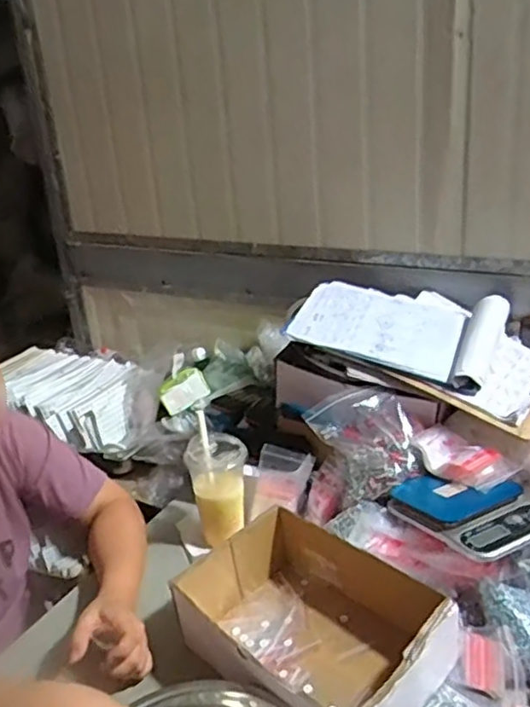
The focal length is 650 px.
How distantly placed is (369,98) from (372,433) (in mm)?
568

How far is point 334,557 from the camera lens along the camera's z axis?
0.85 m

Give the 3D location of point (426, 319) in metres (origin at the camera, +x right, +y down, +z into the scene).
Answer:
(0.274, -0.058, 1.092)

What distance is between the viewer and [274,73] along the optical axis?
1154 mm

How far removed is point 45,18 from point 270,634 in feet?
4.11

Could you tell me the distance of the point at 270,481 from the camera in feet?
3.33

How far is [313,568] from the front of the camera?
0.88m

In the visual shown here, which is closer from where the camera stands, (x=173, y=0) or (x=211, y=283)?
(x=173, y=0)

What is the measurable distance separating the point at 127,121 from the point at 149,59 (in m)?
0.13

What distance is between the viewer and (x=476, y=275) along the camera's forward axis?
1.12 meters

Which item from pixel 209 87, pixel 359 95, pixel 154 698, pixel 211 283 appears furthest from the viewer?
pixel 211 283

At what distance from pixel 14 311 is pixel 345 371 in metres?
1.74

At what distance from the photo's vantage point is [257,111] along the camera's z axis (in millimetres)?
1201

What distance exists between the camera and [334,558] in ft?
2.80

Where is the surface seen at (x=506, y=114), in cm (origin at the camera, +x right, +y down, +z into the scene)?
(37.7, -37.3, 99.7)

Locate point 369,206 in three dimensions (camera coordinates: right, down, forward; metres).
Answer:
(0.190, -0.268, 1.173)

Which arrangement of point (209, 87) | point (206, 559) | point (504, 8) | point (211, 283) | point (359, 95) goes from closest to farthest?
1. point (206, 559)
2. point (504, 8)
3. point (359, 95)
4. point (209, 87)
5. point (211, 283)

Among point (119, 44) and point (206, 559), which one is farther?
point (119, 44)

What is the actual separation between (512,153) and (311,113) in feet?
1.17

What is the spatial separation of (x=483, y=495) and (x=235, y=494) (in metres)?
0.36

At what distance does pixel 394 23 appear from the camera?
103.4 cm

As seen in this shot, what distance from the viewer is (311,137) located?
3.843 feet

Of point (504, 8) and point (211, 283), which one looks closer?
point (504, 8)
